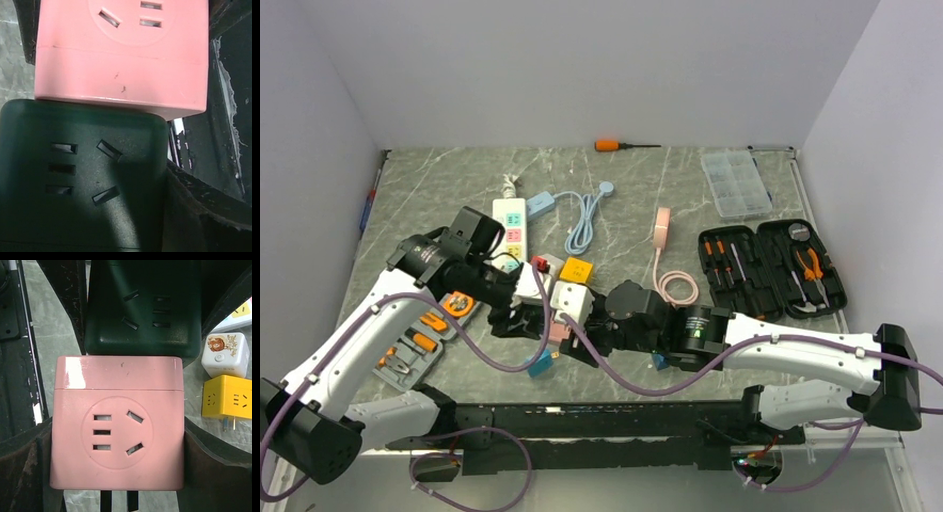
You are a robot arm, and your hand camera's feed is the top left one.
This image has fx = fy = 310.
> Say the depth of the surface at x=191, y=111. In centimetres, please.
10.6 centimetres
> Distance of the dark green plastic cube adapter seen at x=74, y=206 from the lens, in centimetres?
9.4 centimetres
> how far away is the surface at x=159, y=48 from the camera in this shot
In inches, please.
4.0 inches
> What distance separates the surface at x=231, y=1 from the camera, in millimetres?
104 millimetres
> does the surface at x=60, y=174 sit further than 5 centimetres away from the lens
yes
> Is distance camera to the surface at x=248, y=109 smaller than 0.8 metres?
yes
